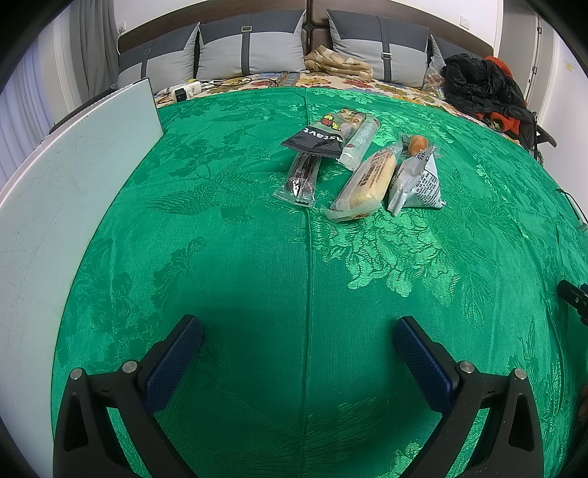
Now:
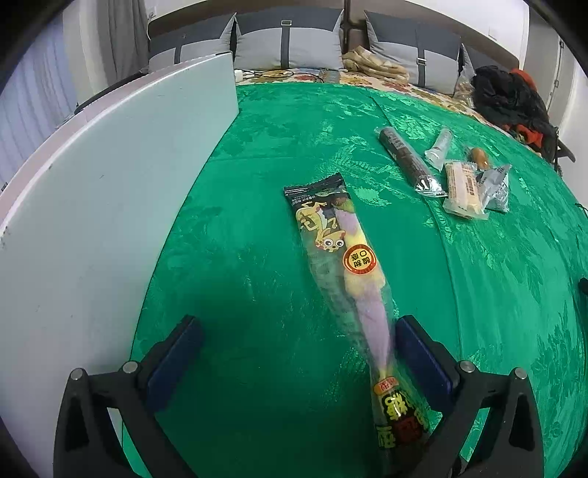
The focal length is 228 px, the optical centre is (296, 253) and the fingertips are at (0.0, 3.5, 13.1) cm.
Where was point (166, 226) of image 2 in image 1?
[76, 259]
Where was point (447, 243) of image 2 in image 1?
[316, 259]
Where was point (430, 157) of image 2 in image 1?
[343, 158]
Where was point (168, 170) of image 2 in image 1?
[73, 213]
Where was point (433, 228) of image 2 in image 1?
[304, 244]
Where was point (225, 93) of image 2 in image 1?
[146, 119]
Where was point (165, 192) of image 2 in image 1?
[73, 232]
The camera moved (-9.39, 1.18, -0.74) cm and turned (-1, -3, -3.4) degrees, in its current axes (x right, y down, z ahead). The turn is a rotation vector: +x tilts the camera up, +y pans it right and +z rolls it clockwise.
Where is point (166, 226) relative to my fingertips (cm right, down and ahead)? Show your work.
In image 1: (76, 259)
Lens distortion: too large to triangulate
Estimated depth ≈ 15.0 cm
Right of the camera ≈ -9.8 cm
Down from the camera ≈ -2.0 cm
From the fingertips = (right, down, depth) − fingertips = (-9.8, -2.0, 15.0) − (0.0, 3.5, 13.1) = (-9.8, -5.5, 1.9) cm
Between the fingers? no
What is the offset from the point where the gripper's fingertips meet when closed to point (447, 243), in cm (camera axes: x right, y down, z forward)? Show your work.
In image 1: (316, 259)
Lens distortion: too large to triangulate
Estimated depth ≈ 14.7 cm
Right of the camera ≈ 11.6 cm
Down from the camera ≈ -0.8 cm
From the fingertips = (right, down, depth) − fingertips = (11.6, -0.8, 14.7) − (0.0, 3.5, 13.1) = (11.6, -4.3, 1.6) cm
Between the fingers? no
